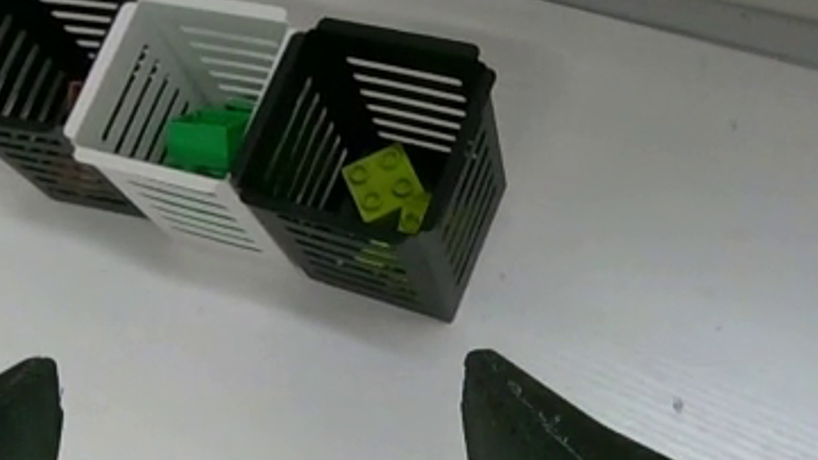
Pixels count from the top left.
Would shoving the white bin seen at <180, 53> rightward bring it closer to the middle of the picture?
yes
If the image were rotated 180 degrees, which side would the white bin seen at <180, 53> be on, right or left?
right
